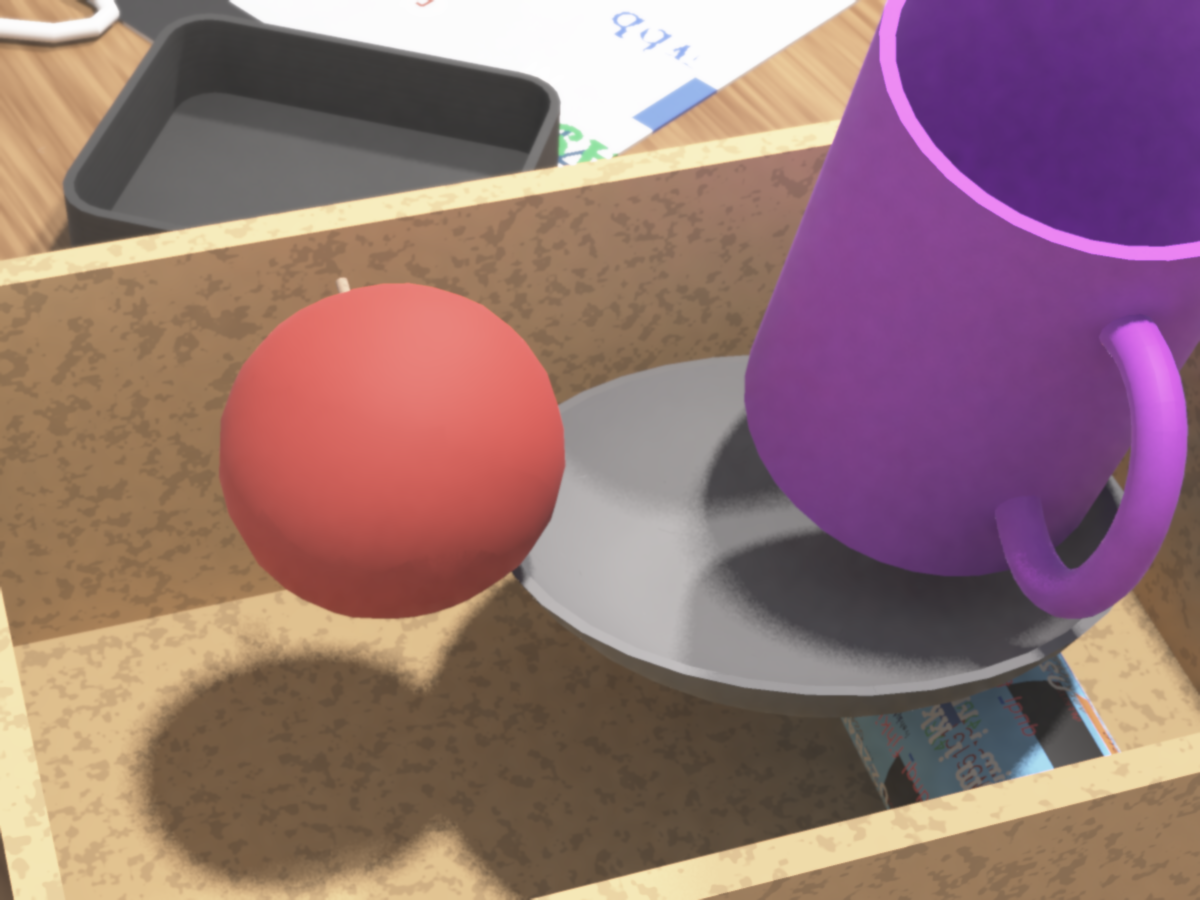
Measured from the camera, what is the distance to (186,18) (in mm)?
738

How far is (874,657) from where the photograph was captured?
0.52 metres

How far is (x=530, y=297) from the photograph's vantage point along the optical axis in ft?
1.87

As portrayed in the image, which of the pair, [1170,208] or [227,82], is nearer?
[1170,208]

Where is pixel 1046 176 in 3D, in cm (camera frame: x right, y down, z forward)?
(9.8, -6.0, 52.5)

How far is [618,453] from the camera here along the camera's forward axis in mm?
568

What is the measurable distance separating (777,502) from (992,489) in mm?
93

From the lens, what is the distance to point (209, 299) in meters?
0.54

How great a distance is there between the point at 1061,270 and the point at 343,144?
1.177 feet

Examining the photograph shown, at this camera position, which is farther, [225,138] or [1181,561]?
[225,138]

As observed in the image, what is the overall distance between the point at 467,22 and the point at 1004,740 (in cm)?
36.7

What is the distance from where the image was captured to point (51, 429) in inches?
21.65

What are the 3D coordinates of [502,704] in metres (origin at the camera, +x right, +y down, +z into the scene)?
(-0.024, 0.063, 0.591)

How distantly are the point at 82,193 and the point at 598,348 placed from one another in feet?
0.61

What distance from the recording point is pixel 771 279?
0.59 metres

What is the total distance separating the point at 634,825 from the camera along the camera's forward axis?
567mm

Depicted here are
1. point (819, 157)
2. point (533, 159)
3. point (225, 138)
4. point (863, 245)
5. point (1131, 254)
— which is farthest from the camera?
point (225, 138)
